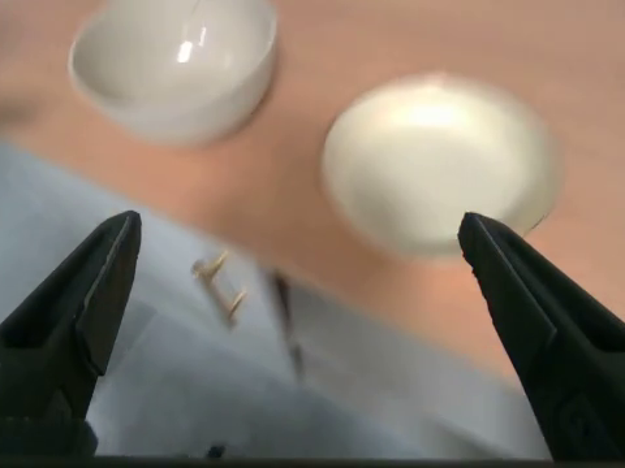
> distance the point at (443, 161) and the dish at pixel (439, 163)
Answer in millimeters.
approx. 3 millimeters
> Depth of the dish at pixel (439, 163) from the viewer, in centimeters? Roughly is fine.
approx. 34 centimeters
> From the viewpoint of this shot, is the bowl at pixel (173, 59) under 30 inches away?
yes
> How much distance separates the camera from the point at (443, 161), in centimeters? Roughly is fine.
approx. 34 centimeters
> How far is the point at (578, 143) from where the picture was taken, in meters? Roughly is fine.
approx. 0.34 meters
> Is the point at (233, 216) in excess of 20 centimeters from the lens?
yes
